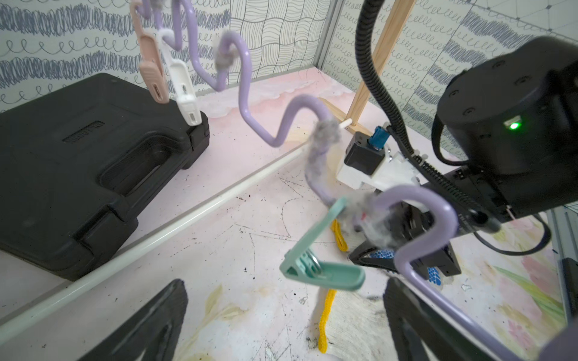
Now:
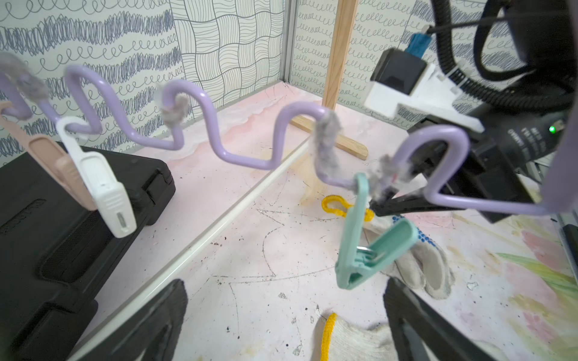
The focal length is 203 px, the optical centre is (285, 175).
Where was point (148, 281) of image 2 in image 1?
[180, 215]
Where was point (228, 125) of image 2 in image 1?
[260, 97]
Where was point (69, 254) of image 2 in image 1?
[120, 174]
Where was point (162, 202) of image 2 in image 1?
[198, 151]
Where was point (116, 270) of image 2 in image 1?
[153, 200]
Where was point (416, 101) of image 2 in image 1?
moved
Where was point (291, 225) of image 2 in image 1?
[309, 199]
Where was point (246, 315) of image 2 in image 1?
[262, 262]
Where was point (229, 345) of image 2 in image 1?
[245, 282]
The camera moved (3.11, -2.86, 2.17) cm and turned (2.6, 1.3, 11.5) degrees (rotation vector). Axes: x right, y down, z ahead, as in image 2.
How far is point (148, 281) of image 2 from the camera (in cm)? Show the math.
Match in image 1: (180, 215)
Lens distortion: small, but non-square pixels can throw off triangulation
Depth by eye: about 23.9 cm
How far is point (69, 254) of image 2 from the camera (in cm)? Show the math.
Match in image 1: (120, 174)
Lens distortion: small
Without the rotation = (120, 174) rotated by (-2.6, -1.3, -11.5) degrees = (116, 217)
Disparity in x = 116 - 69 = 47 px
Pixels from centre = 116 - 285 = -169 px
Depth = (focal length * move right - pixels from centre * move ahead) / disparity = (203 * 3.11 - (-169) * 2.17) / 47 = (631.33 - (-366.73)) / 47 = 998.06 / 47 = 21.2 cm
